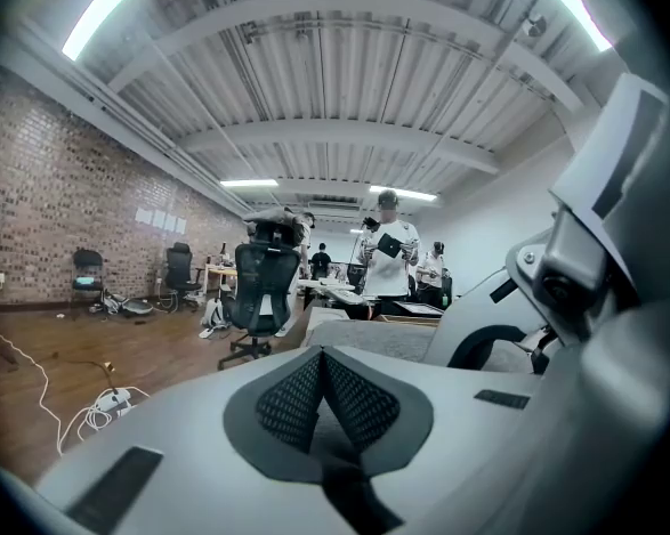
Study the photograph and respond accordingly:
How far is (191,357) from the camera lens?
1208 millimetres

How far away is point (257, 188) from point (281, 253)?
3.59 m

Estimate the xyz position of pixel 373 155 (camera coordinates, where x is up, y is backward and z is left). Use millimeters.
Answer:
(1989, -2702, -722)

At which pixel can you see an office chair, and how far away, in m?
(264, 283), 1.244 m

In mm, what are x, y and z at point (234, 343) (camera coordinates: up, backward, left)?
(-813, -1550, 1028)

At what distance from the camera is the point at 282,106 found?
1670mm

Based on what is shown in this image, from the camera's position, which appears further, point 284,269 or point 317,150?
point 317,150

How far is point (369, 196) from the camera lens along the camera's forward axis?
378.5cm

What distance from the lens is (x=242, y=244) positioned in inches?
43.38

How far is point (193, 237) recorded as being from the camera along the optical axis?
3.03m

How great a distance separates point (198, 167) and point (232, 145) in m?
1.13

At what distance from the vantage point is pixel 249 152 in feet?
8.60

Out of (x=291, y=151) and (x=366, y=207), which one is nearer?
(x=291, y=151)

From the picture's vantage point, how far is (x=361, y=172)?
3325mm

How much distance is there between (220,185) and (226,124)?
172.1cm

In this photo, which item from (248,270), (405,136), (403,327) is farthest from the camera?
(405,136)

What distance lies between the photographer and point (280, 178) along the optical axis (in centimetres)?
366.0

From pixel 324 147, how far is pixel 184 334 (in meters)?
3.47
